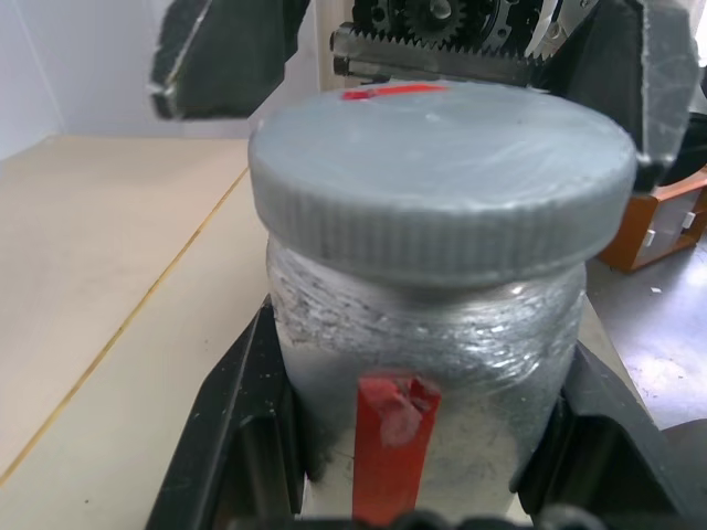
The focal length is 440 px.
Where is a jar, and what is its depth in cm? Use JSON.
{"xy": [443, 309], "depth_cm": 5.1}
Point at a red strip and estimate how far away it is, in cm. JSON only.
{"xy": [393, 464], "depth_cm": 6.0}
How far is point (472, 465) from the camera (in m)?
0.061
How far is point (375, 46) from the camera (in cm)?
10.5
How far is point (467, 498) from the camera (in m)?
0.065
